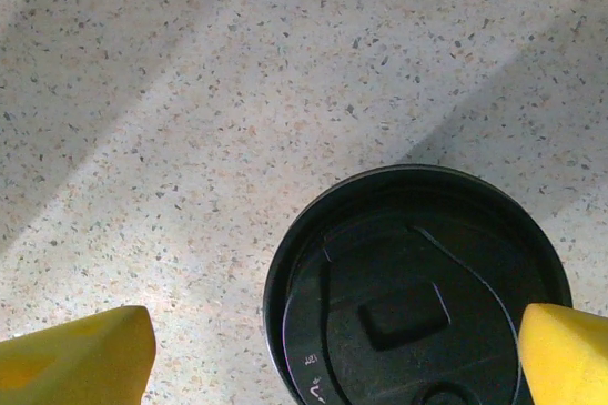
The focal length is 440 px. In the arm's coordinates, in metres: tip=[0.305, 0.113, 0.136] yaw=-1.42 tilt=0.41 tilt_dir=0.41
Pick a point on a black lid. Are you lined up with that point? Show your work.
Black lid: pixel (405, 277)
Spot straight below the gripper: (344, 293)
Gap right in the picture ≈ 0.016 m
Gap up in the picture ≈ 0.004 m
Picture right, in the arm's axes = (cos(yaw), sin(yaw)) = (cos(-1.42), sin(-1.42)) = (0.150, -0.989)
Picture up, in the arm's axes = (-sin(yaw), cos(yaw)) = (0.989, 0.150)
Move = gap right · picture right + gap up · picture up = 0.016 · (0.150, -0.989) + 0.004 · (0.989, 0.150) = (0.006, -0.015) m
Goal = tip + move = (0.305, 0.113) + (0.006, -0.015) = (0.311, 0.098) m
Distance to move = √(0.006² + (-0.015)²) = 0.016 m
Lined up (within 0.02 m)? 0.016 < 0.02, so yes
